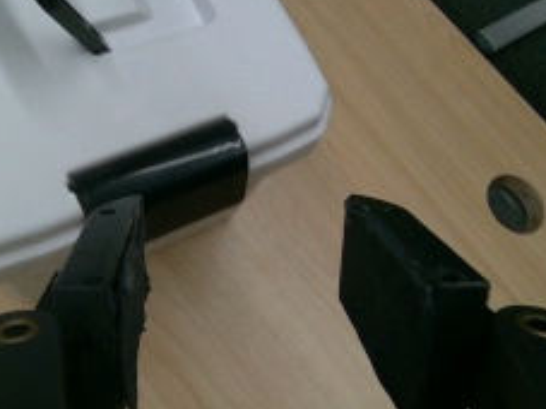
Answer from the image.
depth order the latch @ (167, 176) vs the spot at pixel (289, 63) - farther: The spot at pixel (289, 63)
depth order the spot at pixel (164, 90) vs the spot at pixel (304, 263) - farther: The spot at pixel (304, 263)
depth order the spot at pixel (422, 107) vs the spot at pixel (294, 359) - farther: The spot at pixel (422, 107)
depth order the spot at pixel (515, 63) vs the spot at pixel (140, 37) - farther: The spot at pixel (515, 63)
